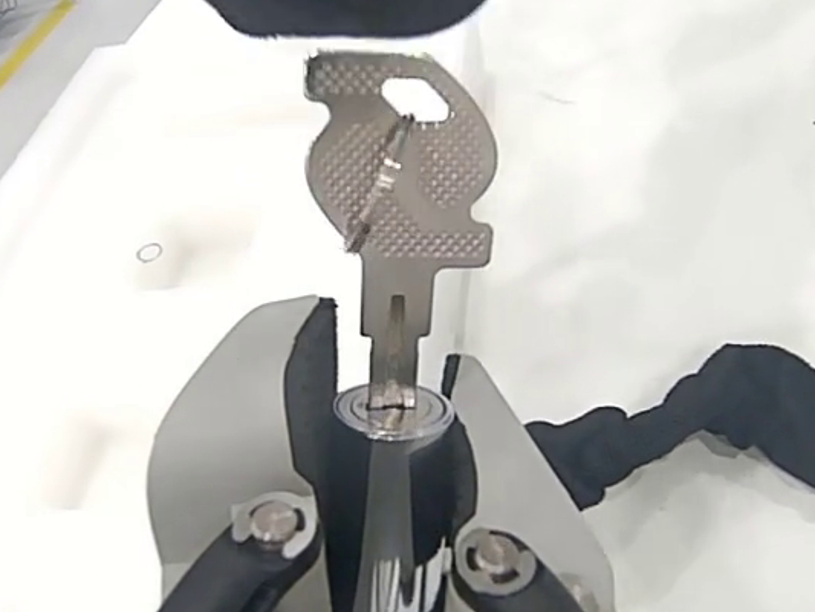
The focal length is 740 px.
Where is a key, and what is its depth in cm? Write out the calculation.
Location: (395, 187)
Edges: (338, 231), (491, 231)
Size in the image = 491 − 338 = 153 px
Actual size ≈ 2.2 cm
Depth = focal length × actual size ÷ size in the image = 740 × 2.2 ÷ 153 = 10.6 cm
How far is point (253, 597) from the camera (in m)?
0.08
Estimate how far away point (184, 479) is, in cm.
9.2
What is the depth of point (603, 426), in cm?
21.9
